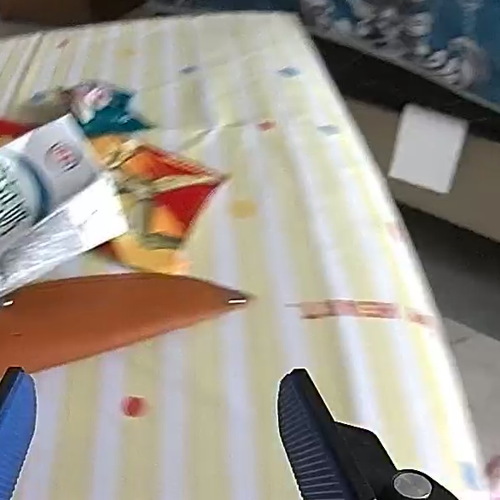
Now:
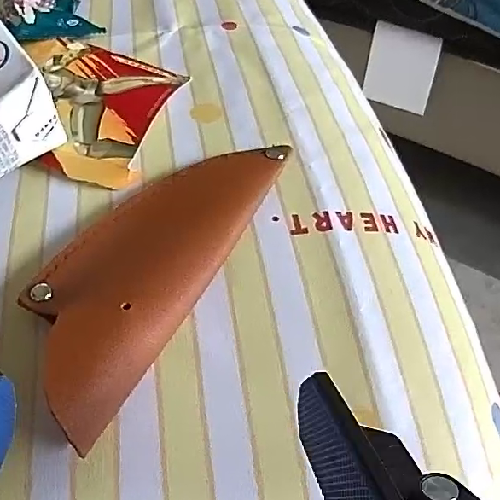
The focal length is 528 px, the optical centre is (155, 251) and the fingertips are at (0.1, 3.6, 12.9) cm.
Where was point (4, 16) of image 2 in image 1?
[70, 113]
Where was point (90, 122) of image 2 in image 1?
[144, 216]
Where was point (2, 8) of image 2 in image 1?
[66, 104]
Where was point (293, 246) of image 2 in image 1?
[303, 328]
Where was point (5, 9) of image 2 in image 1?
[69, 104]
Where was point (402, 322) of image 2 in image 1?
[389, 391]
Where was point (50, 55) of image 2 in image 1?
[109, 150]
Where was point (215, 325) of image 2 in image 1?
[237, 385]
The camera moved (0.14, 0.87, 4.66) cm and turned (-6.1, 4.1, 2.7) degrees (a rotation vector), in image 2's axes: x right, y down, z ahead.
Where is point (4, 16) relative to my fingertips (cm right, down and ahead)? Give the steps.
Same point in image 1: (70, 113)
Lens distortion: too large to triangulate
Estimated depth ≈ 27.5 cm
Right of the camera ≈ -8.7 cm
Down from the camera ≈ -13.6 cm
Offset = (right, down, depth) − fingertips = (-8.7, -13.6, 27.5) − (0.1, 3.6, 12.9) = (-8.8, -17.2, 14.6) cm
Between the fingers? no
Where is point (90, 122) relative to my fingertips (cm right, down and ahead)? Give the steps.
Same point in image 1: (144, 216)
Lens distortion: too large to triangulate
Estimated depth ≈ 22.1 cm
Right of the camera = (x − centre x) × depth ÷ focal length = (90 − 155) × 22.1 ÷ 528 = -2.7 cm
Down from the camera = (y − centre y) × depth ÷ focal length = (122 − 251) × 22.1 ÷ 528 = -5.4 cm
Offset = (right, down, depth) − fingertips = (-2.7, -5.4, 22.1) − (0.1, 3.6, 12.9) = (-2.8, -9.0, 9.2) cm
Between the fingers? no
